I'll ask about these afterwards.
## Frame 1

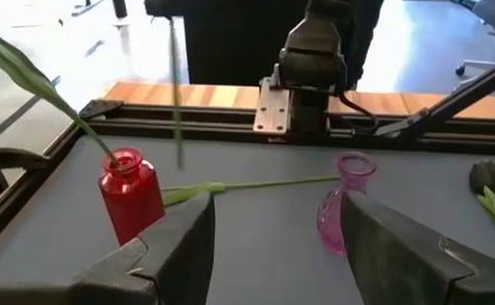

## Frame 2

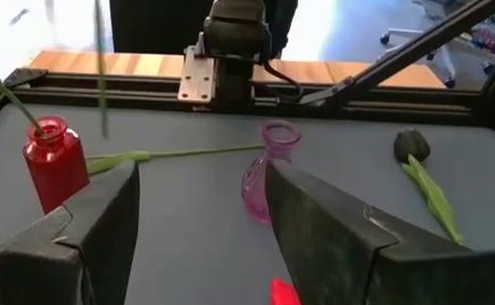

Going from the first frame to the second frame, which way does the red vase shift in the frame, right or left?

left

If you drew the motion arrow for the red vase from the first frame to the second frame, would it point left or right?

left

